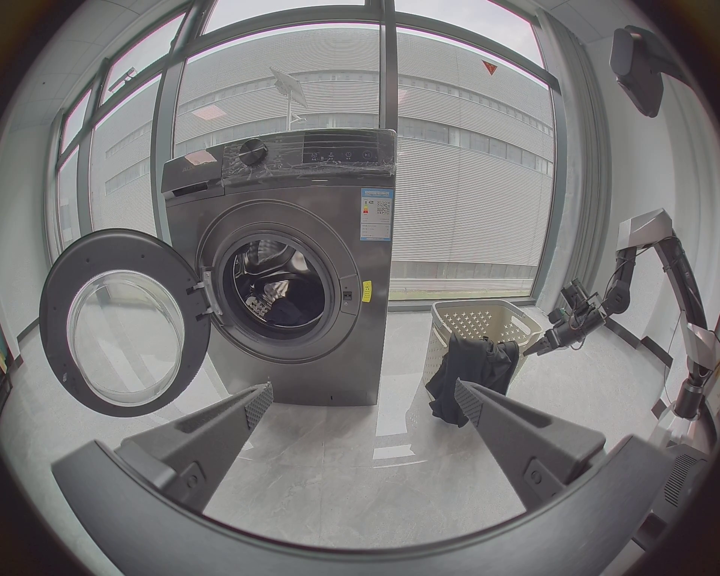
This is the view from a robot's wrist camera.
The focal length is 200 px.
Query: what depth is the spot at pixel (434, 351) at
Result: 0.644 m
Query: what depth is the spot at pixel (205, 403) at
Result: 0.572 m
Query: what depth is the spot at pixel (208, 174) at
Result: 0.327 m
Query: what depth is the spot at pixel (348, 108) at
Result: 0.852 m
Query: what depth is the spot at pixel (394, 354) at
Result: 0.932 m
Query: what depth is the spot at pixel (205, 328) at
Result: 0.434 m
